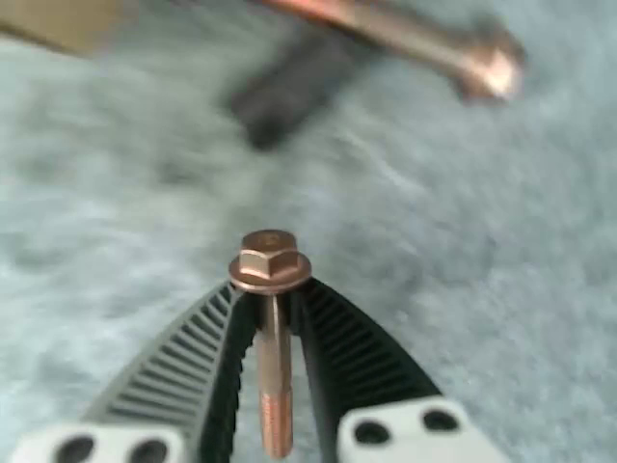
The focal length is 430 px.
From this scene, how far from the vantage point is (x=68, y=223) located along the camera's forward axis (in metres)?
0.132

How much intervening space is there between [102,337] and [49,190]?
4.8cm

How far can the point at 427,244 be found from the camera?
126 mm

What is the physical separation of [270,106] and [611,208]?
0.323 ft

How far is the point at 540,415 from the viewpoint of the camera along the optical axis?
0.138 m

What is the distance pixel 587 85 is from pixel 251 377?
12.8 centimetres

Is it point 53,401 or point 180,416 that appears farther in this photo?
point 53,401

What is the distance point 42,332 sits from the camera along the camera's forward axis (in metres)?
0.141

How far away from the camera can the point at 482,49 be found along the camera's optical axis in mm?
114

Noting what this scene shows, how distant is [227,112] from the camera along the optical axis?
0.123m

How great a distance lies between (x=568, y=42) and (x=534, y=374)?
95 millimetres

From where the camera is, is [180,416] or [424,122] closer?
[180,416]

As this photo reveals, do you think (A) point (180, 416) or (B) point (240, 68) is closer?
(A) point (180, 416)

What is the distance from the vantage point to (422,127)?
11.9cm

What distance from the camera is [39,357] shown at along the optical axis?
143 mm

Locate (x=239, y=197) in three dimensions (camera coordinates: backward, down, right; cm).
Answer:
(-12.6, -1.1, -2.0)

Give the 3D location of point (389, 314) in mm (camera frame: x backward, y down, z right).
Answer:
(-132, 24, 25)

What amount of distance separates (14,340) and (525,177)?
0.165 metres

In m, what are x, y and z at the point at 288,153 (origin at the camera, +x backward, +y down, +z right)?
(-0.123, -0.023, -0.005)

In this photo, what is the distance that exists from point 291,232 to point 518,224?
64mm

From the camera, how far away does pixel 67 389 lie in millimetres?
145
